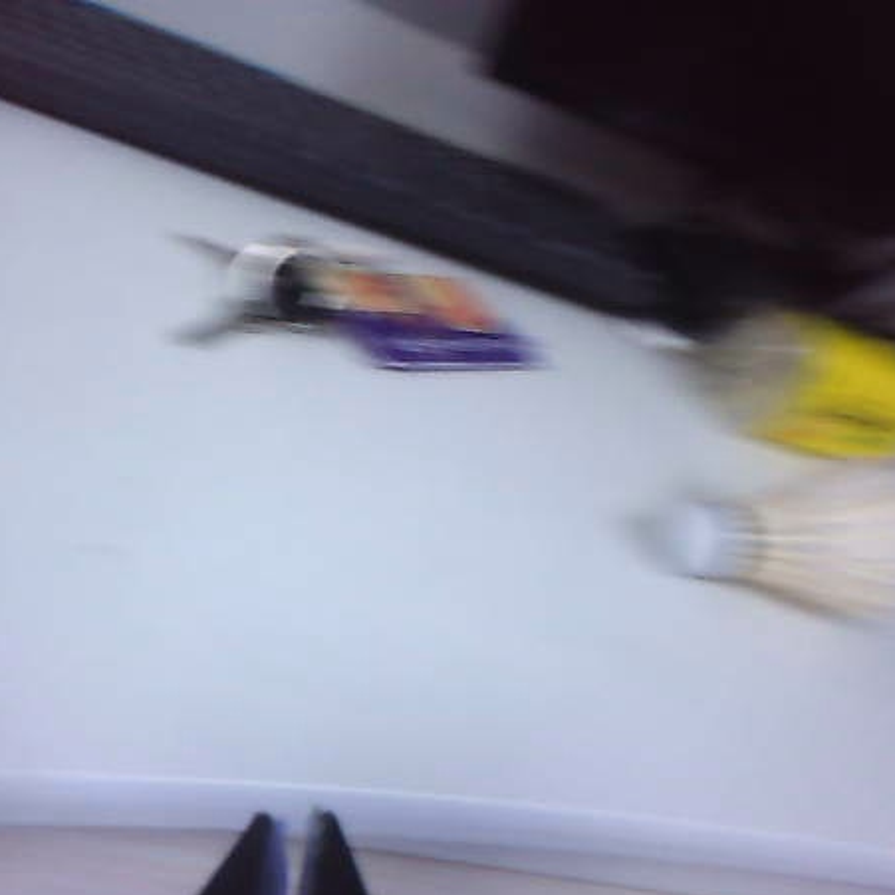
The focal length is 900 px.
Q1. If the shuttlecock near (850, 544) were pushed farther away from the gripper in the camera view, which side of the gripper would it end up on, right or left?
A1. Right

Q2. If I crop the image to keep only what lies left of the gripper, will the shuttlecock near (850, 544) still be in the crop?
A2. No

Q3. Would the NumPy slice img[:, img.shape[1] // 2:] include the yellow label near (868, 395)?
A3. Yes

